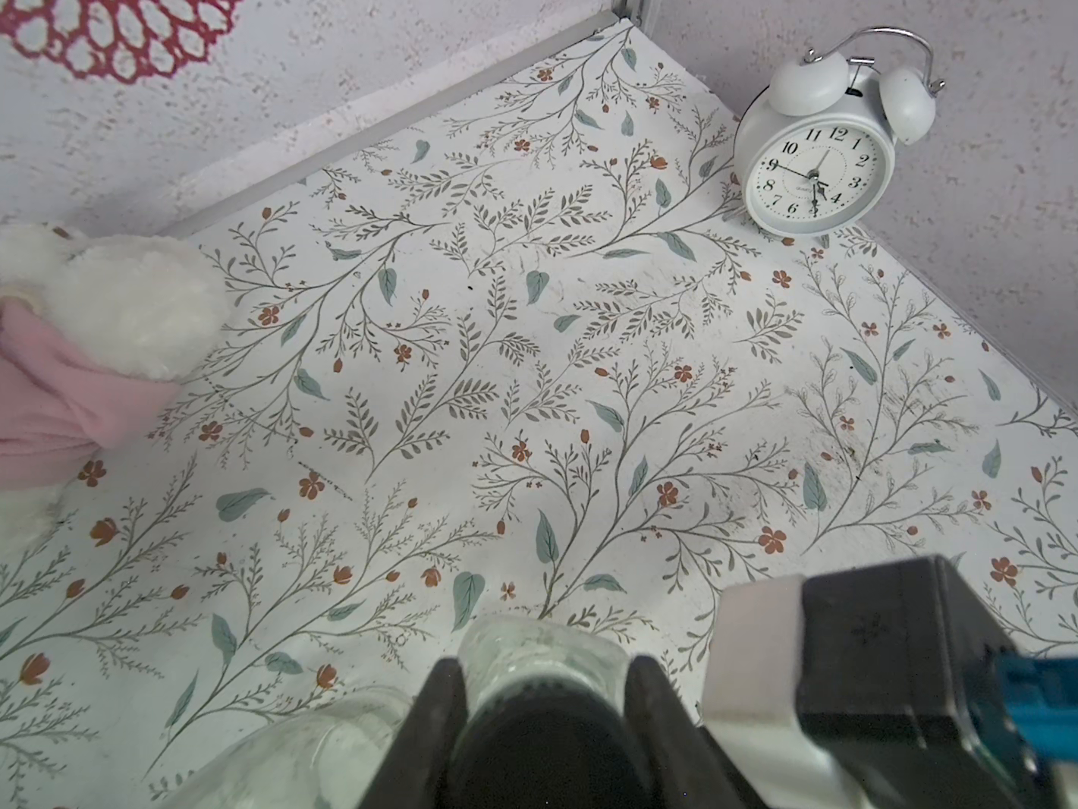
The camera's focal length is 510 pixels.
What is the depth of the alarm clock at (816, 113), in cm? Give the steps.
Real size ≈ 10.7 cm
Edge pixels: (771, 81), (893, 169)
Apparent size = √((893 − 771)² + (169 − 81)²) = 150 px
Distance = focal length × real size / apparent size = 510 × 10.7 / 150 = 36.4 cm
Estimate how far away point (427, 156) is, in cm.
44.4
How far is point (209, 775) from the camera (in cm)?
26.6
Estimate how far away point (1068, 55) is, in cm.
34.7
